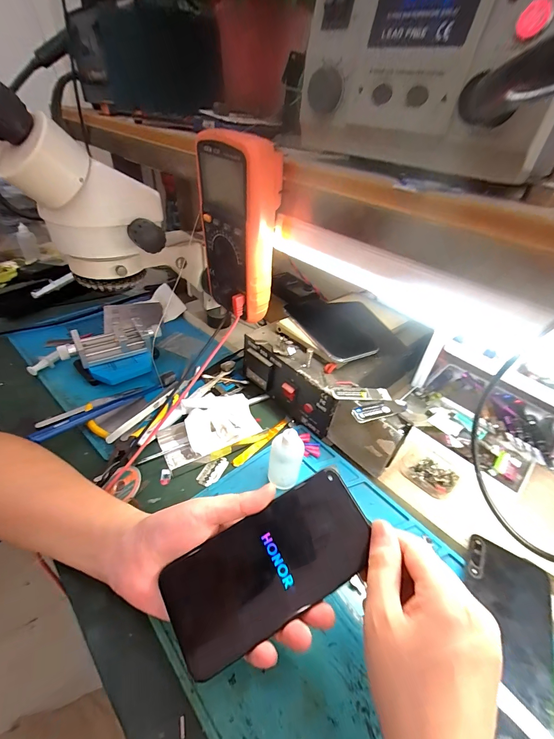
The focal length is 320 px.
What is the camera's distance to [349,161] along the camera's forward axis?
28.0cm

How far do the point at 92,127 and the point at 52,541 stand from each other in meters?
0.665

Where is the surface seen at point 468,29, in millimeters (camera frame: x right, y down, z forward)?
(113, -201, 188)

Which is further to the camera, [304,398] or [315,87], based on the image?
[304,398]

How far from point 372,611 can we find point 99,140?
0.784 metres

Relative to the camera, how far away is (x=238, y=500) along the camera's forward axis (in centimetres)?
25.3

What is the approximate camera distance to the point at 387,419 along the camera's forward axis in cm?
34.6

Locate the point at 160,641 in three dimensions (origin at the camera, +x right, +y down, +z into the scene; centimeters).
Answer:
(-9.1, 21.3, 25.0)

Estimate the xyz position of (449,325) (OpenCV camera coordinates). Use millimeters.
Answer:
(247, -62, 456)

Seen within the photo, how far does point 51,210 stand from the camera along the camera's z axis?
0.332 meters

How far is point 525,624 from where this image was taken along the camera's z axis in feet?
0.909

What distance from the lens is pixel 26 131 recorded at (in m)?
0.290

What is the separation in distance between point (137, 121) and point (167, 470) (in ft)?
1.701

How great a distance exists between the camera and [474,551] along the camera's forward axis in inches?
12.68

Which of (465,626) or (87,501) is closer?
(465,626)

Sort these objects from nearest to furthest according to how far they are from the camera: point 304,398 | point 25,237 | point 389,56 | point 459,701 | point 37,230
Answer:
1. point 459,701
2. point 389,56
3. point 304,398
4. point 25,237
5. point 37,230

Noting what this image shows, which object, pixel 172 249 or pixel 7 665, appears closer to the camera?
pixel 172 249

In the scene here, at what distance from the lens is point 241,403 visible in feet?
1.477

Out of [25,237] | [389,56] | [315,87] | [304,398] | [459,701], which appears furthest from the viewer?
[25,237]

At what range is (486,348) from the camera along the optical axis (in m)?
0.452

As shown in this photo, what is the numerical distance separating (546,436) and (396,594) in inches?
16.29

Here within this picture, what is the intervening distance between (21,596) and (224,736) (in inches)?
40.04

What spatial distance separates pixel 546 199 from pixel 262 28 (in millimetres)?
462
